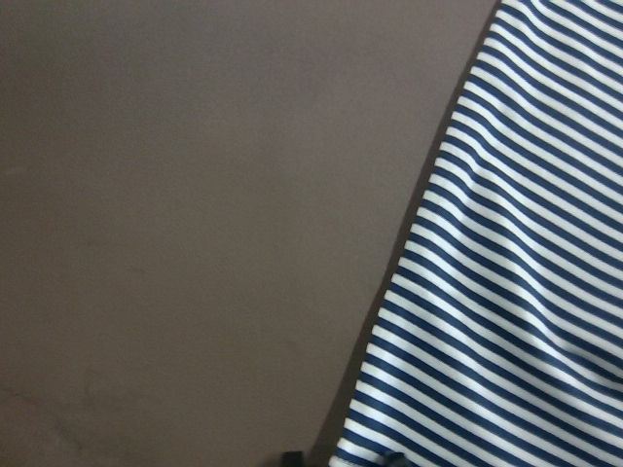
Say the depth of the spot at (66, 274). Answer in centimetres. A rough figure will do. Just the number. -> 17
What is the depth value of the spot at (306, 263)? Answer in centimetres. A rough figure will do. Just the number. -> 16
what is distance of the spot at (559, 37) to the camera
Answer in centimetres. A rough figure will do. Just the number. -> 17
